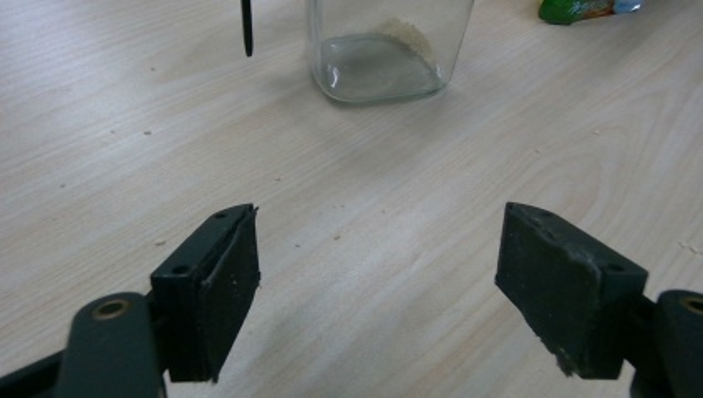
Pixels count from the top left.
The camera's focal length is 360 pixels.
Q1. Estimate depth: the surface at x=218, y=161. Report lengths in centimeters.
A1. 16.2

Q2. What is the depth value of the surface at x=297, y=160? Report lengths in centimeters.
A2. 16.5

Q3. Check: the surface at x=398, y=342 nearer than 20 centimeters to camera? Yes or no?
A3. yes

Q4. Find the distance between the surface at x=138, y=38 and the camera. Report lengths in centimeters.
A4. 21.4

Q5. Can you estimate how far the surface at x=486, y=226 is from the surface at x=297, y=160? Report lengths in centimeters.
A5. 8.7

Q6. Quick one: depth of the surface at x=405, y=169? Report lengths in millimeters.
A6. 164

